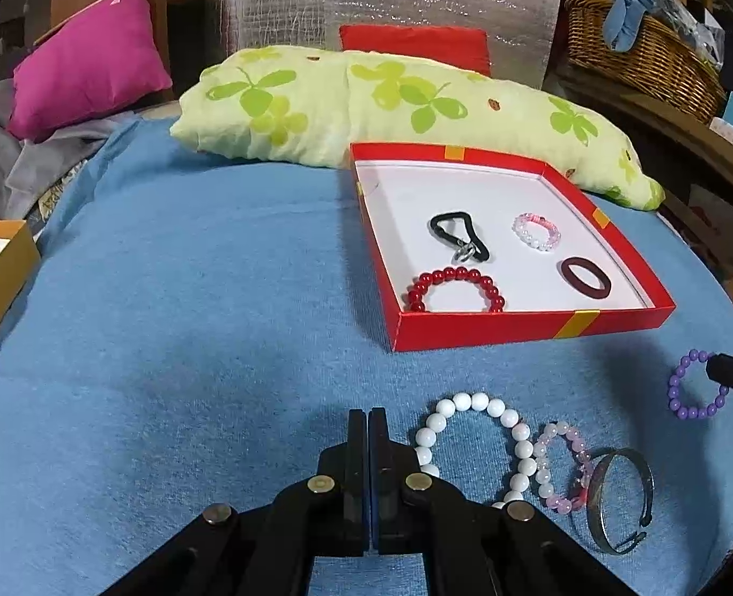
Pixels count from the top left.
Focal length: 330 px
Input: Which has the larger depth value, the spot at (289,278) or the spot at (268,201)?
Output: The spot at (268,201) is the more distant one.
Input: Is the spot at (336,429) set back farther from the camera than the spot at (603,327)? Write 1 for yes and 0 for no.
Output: 0
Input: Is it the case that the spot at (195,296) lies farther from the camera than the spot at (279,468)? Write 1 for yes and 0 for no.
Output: 1
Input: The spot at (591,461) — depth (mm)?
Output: 134mm, roughly.
